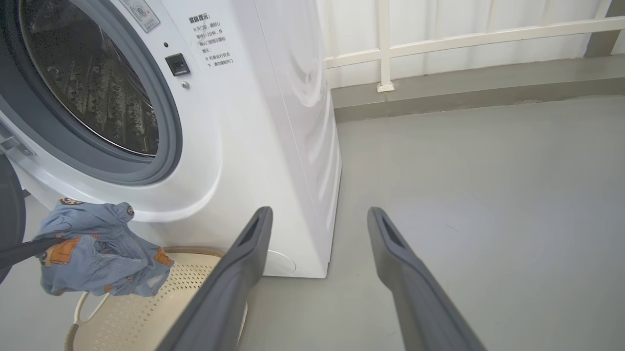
pixel (567, 285)-the white railing at (438, 42) closer to camera: pixel (567, 285)
pixel (217, 133) depth estimate (inches): 11.8
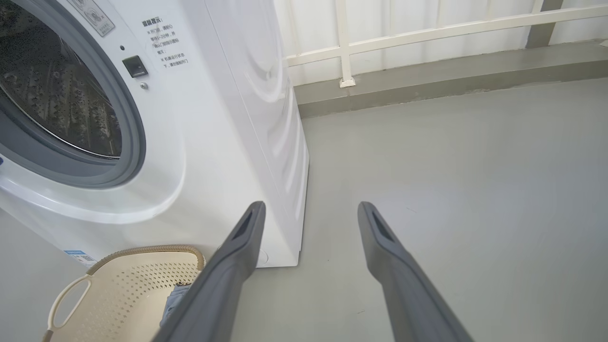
pixel (252, 311)-the blue label at (77, 253) closer to camera: pixel (252, 311)
the low grey kerb at (427, 71) depth estimate (inches): 40.2
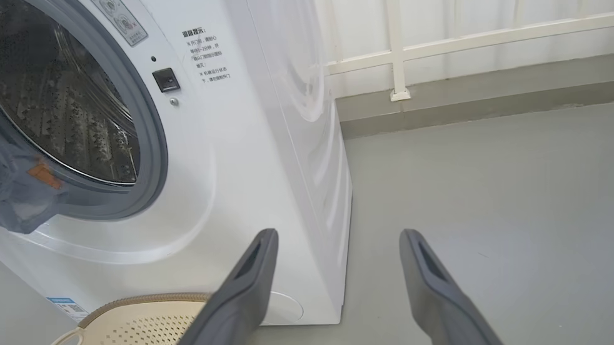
the blue label at (69, 307)-the white railing at (491, 37) closer to camera: blue label
pixel (310, 74) depth estimate (inches): 19.2
